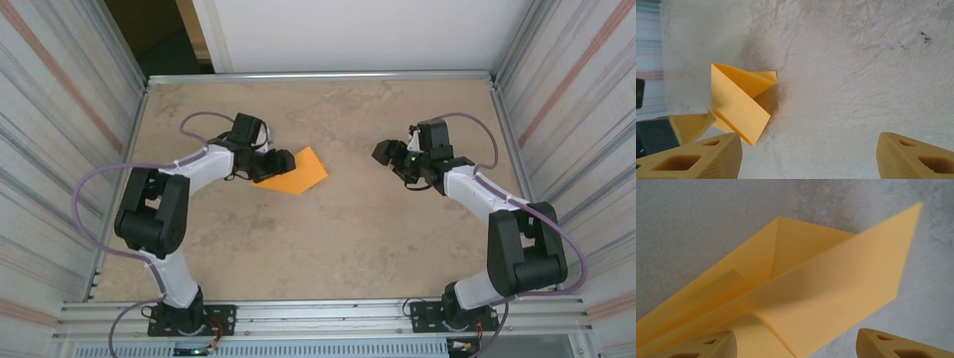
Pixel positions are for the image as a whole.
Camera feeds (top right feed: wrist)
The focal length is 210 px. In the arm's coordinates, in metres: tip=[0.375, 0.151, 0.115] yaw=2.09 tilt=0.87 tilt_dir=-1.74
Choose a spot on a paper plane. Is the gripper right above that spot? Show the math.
Paper plane: at (738, 100)
Going straight down, the gripper lands at: (898, 111)
Offset right in the image ~ -0.189 m
Offset up in the image ~ -0.004 m
Image right, in the arm's axes = (cos(yaw), sin(yaw)) = (cos(2.09), sin(2.09)) = (-0.496, 0.868)
Image up, in the arm's axes = (-sin(yaw), cos(yaw)) = (-0.868, -0.496)
Move = offset right * image right + offset up * image up = -0.189 * (-0.496, 0.868) + (-0.004) * (-0.868, -0.496) = (0.097, -0.162) m
Target = tip + move = (0.375, 0.151) + (0.097, -0.162) = (0.472, -0.011) m
Distance to move = sqrt(0.097**2 + (-0.162)**2) = 0.189 m
Lined up (within 0.02 m)? 0.189 >= 0.02, so no
